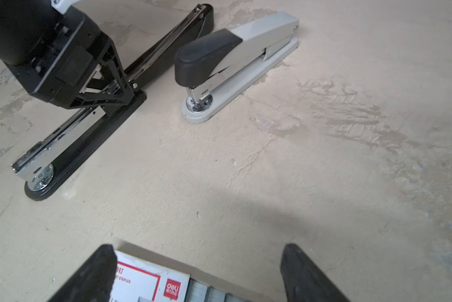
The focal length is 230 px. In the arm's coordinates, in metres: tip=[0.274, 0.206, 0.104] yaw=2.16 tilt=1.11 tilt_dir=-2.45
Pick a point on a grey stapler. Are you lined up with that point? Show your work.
Grey stapler: pixel (244, 59)
Going straight down, the gripper lands at: (222, 282)
Offset right in the image ≈ 0.038 m
Offset up in the image ≈ 0.174 m
Image right, in the arm's axes = (cos(yaw), sin(yaw)) = (cos(2.16), sin(2.16)) = (-0.556, 0.831)
Image up, in the arm's axes = (-sin(yaw), cos(yaw)) = (-0.831, -0.556)
Move = offset right × image right + offset up × image up = 0.038 × (-0.556, 0.831) + 0.174 × (-0.831, -0.556) = (-0.166, -0.065) m
New position = tip + move = (0.274, 0.206) + (-0.166, -0.065) = (0.108, 0.141) m
Distance to move = √((-0.166)² + (-0.065)²) = 0.178 m
Lined up (within 0.02 m)? 0.178 ≥ 0.02, so no
